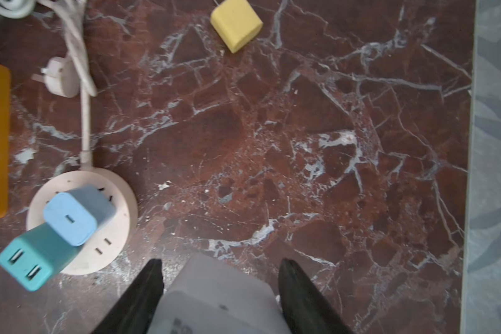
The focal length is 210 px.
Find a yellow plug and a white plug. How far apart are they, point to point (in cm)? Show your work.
Yellow plug: pixel (236, 22), depth ≈ 23.1 cm
White plug: pixel (61, 77), depth ≈ 21.0 cm
Gap in the image plane ≈ 18.7 cm
Depth gap = 23.1 − 21.0 = 2.1 cm
Total distance = √(gap in the image plane² + depth gap²) = √(18.7² + 2.1²) = 18.8 cm
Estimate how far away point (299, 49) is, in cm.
26.5
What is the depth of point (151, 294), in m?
0.081
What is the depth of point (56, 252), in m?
0.182
